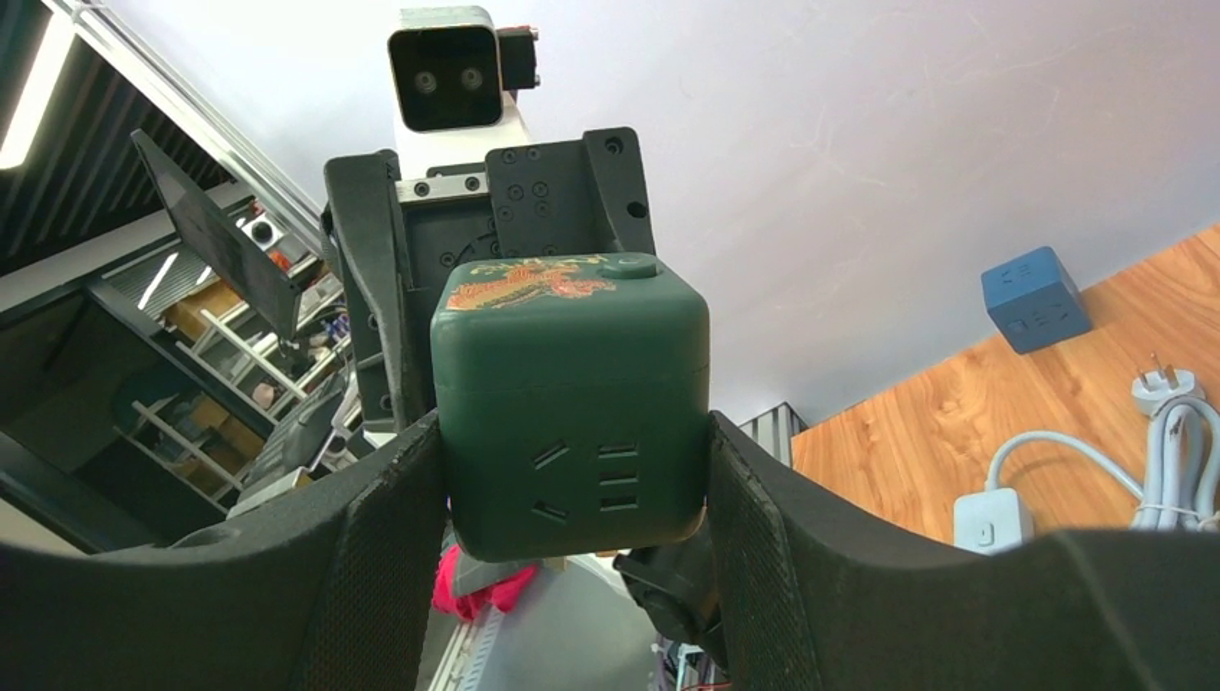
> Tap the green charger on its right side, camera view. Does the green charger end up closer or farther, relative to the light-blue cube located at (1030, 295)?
farther
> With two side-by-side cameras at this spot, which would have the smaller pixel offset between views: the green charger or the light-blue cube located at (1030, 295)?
the light-blue cube
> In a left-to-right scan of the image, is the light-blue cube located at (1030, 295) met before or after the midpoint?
after
